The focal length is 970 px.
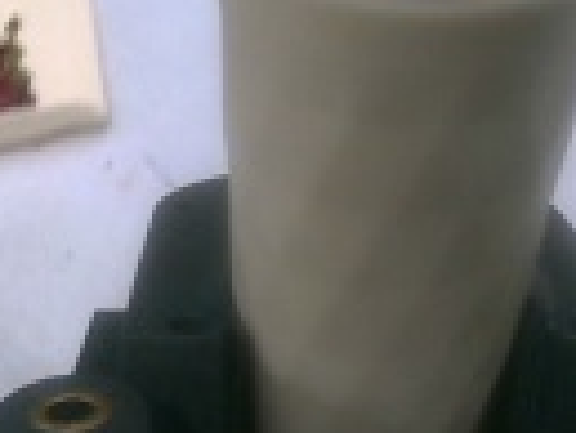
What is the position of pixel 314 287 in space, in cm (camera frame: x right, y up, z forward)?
(0.2, -0.5, 7.2)

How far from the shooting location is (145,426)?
0.069m

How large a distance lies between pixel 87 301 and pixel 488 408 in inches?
9.79

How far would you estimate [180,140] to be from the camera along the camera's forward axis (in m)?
0.367

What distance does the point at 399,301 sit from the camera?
7.1 centimetres

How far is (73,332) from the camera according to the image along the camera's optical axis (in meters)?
0.311

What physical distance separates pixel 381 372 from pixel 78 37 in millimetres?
364

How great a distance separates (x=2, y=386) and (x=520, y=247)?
0.255 metres

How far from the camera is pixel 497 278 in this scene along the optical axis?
0.242 ft

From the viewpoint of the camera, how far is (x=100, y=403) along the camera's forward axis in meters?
0.072

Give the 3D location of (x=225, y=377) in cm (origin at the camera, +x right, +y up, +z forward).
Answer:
(-0.5, -1.3, 7.7)

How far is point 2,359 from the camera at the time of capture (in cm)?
30.7

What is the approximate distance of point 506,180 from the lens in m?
0.067

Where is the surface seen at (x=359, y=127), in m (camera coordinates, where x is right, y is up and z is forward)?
(0.005, 0.006, 0.063)

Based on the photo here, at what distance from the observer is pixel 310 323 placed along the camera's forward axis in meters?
0.075
